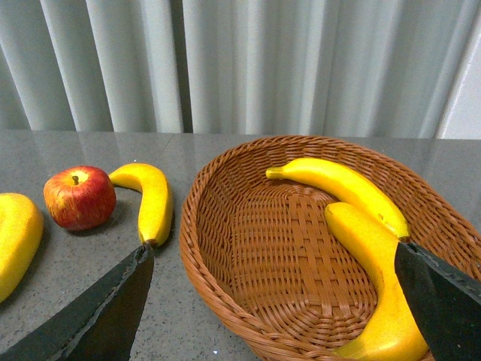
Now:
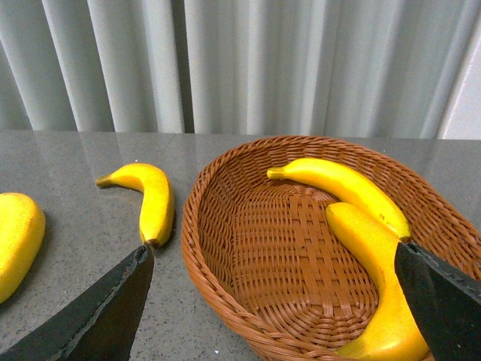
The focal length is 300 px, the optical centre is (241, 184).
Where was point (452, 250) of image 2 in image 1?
[450, 249]
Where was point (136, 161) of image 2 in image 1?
[135, 161]
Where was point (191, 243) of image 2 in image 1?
[189, 243]
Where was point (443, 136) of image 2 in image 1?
[441, 136]
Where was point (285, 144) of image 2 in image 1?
[284, 144]
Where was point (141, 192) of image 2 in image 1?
[140, 192]
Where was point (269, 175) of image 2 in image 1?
[268, 175]
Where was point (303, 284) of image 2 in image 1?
[302, 284]
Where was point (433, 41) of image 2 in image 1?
[432, 41]
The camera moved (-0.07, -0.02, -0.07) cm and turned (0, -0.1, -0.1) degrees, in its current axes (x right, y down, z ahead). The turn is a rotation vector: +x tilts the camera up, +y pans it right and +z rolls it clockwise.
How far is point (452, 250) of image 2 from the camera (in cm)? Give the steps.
In image 1: (450, 249)
Lens distortion: small
Corrected for the turn = (450, 249) rotated by (0, 0.1, 0.1) degrees = (451, 249)
Disparity in x = 451 − 452 = -1 px, too small to triangulate
Depth by eye ≈ 26.3 cm
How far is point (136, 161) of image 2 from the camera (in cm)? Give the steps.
In image 1: (135, 161)
Lens distortion: small
Corrected for the turn = (135, 161) rotated by (0, 0.1, 0.1) degrees = (136, 161)
Disparity in x = 136 − 136 = 0 px, too small to triangulate
Depth by eye ≈ 51.7 cm
